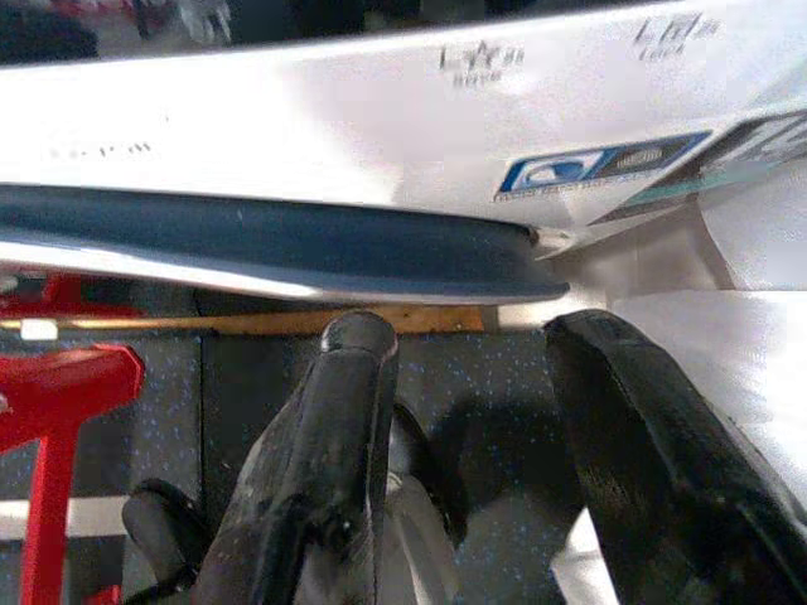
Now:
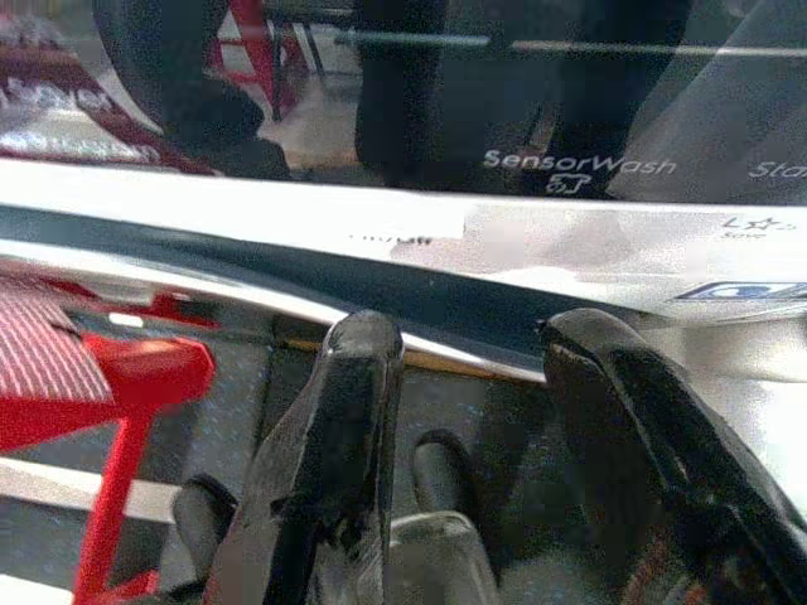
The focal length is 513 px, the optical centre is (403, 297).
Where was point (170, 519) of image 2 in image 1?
[123, 531]
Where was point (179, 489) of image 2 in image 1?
[127, 499]
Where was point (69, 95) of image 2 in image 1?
out of view
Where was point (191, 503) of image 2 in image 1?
[143, 511]
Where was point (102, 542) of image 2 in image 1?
[46, 568]
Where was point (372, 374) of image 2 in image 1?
on the gripper
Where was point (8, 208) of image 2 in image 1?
out of view
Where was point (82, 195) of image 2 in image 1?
out of view
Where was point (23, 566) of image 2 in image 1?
out of view
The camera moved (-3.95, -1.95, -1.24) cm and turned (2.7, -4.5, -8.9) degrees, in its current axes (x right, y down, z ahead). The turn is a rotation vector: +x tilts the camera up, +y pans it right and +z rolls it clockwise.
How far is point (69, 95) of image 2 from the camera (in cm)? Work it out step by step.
In image 1: out of view, so can't triangulate
Estimated depth ~ 7.8 cm
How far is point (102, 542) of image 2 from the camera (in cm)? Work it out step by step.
In image 1: (46, 568)
Lens distortion: small
Corrected for the turn = (46, 568) rotated by (-2.7, 4.5, 8.9) degrees = (58, 530)
Parallax in x = 58 - 102 = -44 px
Pixels from centre = 58 - 403 = -345 px
Depth = (focal length * move right - pixels from centre * move ahead) / parallax = (513 * (-3.95) - (-345) * (-1.24)) / (-44) = (-2026.35 - 427.8) / (-44) = -2454.15 / (-44) = 55.8 cm
